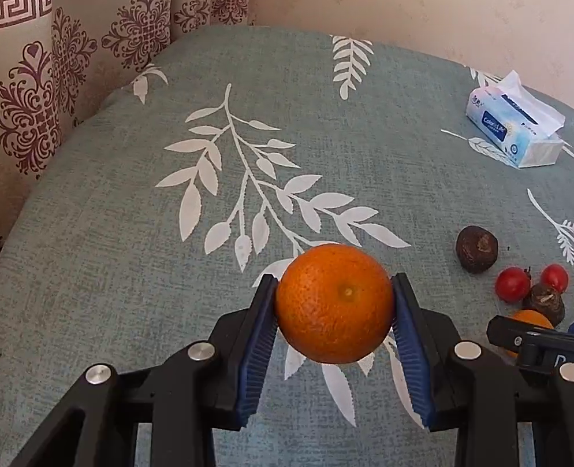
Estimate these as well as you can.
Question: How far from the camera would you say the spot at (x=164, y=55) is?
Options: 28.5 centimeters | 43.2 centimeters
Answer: 43.2 centimeters

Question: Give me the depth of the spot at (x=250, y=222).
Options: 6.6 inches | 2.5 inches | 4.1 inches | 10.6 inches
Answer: 10.6 inches

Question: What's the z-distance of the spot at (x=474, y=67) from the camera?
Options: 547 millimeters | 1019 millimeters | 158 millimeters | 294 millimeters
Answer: 1019 millimeters

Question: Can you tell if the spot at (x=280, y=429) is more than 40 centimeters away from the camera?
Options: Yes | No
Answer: No

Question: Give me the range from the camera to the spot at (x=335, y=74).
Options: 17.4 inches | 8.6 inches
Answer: 17.4 inches

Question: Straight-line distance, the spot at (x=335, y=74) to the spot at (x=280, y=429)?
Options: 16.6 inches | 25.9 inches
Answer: 16.6 inches

